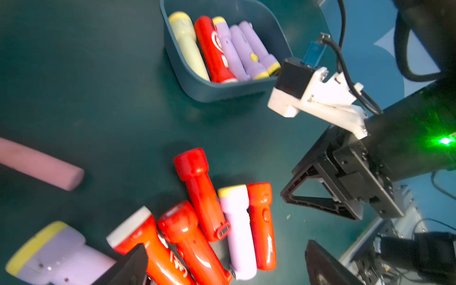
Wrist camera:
The side of the gripper that the pink handle at x=37, y=164 is on is the left.
Projected onto the approach axis, the distance from the fingertips to the pink handle at x=37, y=164 comes to 76 mm.
